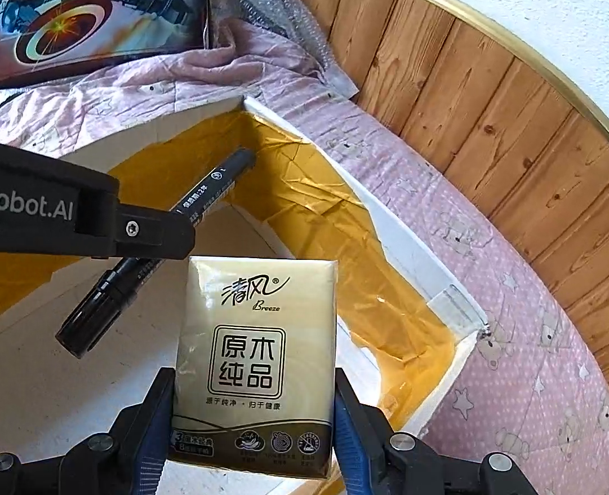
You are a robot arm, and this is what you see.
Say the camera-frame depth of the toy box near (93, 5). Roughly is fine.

About 14 inches.

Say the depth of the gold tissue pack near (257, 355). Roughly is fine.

About 4 inches.

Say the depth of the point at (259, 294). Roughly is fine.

About 4 inches.

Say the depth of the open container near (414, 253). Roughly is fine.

About 8 inches.

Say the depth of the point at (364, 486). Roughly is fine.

About 3 inches.

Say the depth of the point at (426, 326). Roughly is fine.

About 8 inches.

